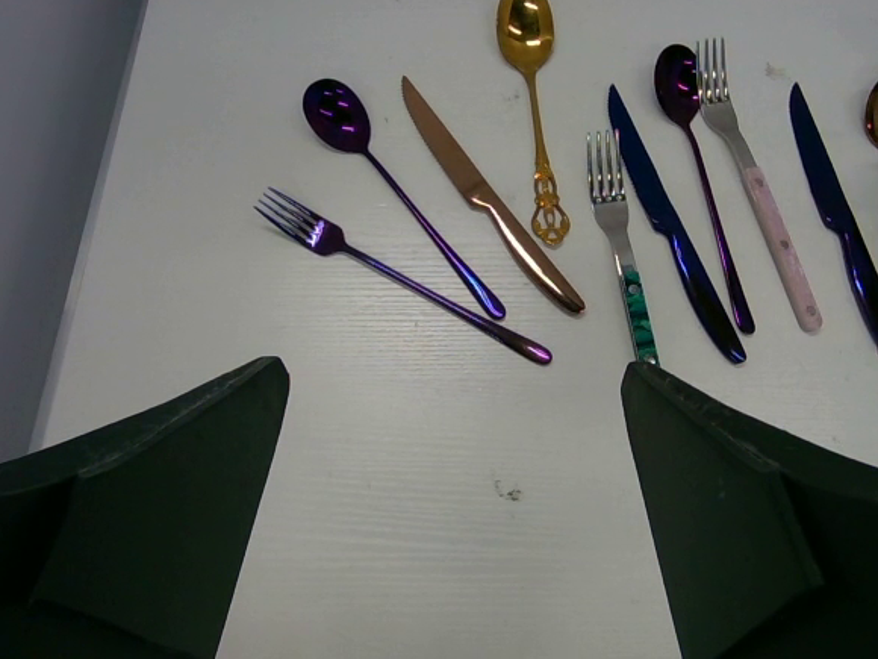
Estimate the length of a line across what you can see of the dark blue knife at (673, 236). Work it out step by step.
Actual size: about 19.8 cm
Endpoints: (608, 104), (735, 363)
Size in pixels = sqrt((735 - 608)^2 + (363 - 104)^2) = 288 px
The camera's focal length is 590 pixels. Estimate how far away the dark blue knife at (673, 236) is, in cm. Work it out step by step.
Distance = focal length * actual size / size in pixels = 590 * 19.8 / 288 = 40.6 cm
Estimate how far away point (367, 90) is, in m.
0.429
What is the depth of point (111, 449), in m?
0.087
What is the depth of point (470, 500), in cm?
34.6
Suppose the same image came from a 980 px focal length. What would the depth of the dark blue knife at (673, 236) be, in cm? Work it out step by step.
Distance = focal length * actual size / size in pixels = 980 * 19.8 / 288 = 67.4 cm
